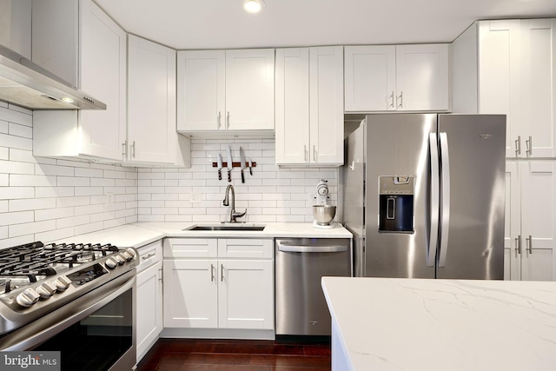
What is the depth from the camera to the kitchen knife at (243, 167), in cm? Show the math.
Edges: (242, 147), (244, 183)
Physical size across the line of sight ≈ 37.6 cm
Apparent size = √((244 - 242)² + (183 - 147)²) = 36 px
Focal length ≈ 270 px
Distance = focal length × physical size / apparent size = 270 × 37.6 / 36 = 282.0 cm
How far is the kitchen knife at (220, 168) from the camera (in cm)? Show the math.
Edges: (219, 153), (219, 180)
Physical size across the line of sight ≈ 28.3 cm
Apparent size = 180 - 153 = 27 px
Distance = focal length × physical size / apparent size = 270 × 28.3 / 27 = 283.0 cm
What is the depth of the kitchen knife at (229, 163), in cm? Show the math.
Edges: (229, 145), (230, 182)
Physical size across the line of sight ≈ 38.9 cm
Apparent size = √((230 - 229)² + (182 - 145)²) = 37 px
Distance = focal length × physical size / apparent size = 270 × 38.9 / 37 = 283.9 cm
